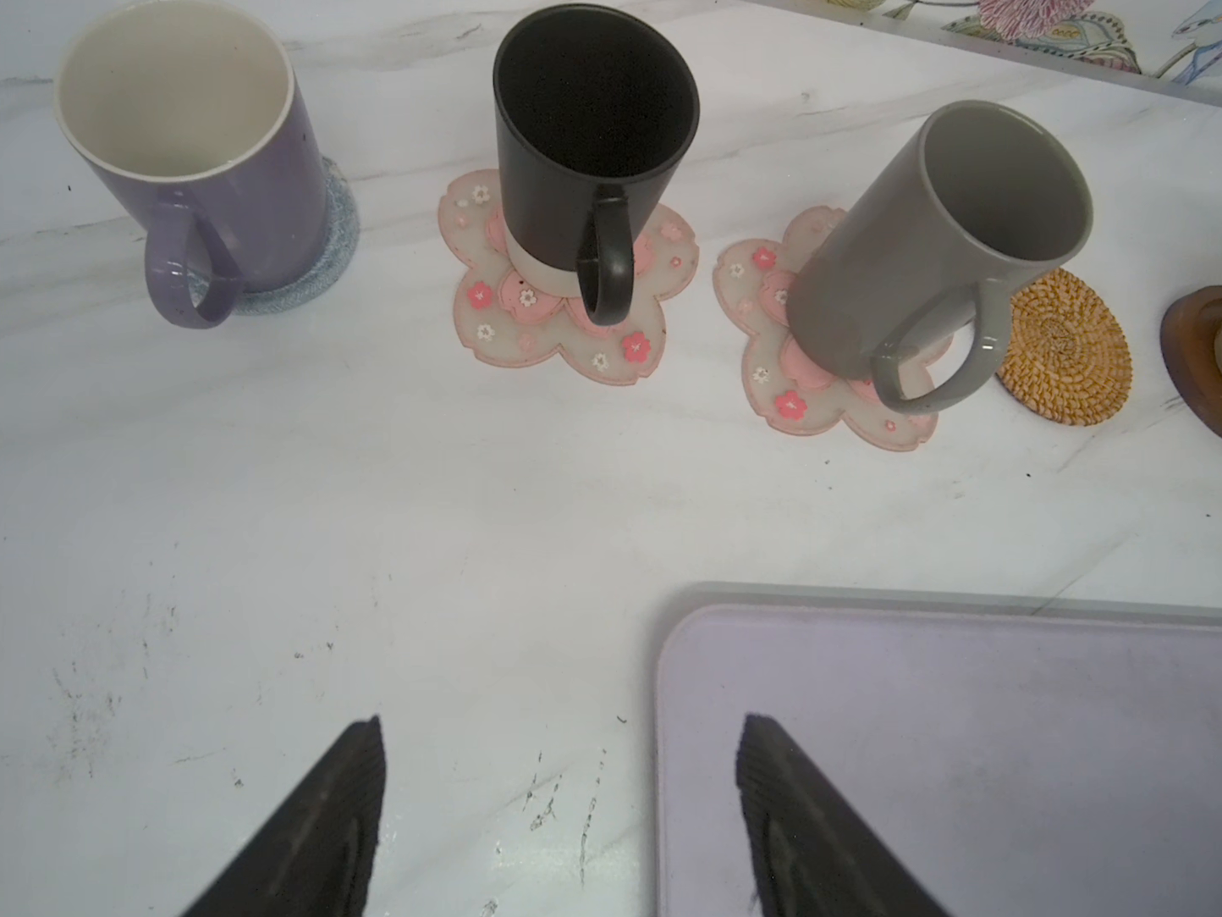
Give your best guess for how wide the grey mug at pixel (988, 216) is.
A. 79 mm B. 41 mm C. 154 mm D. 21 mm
A
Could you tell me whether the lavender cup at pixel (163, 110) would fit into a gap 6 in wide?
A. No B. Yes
B
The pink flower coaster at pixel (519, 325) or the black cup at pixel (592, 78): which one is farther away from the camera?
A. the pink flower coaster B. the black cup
A
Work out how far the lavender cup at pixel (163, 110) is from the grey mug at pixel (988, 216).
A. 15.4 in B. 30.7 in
A
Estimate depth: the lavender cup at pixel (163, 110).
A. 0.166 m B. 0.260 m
B
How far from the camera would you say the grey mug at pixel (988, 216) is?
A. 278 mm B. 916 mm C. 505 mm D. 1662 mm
A
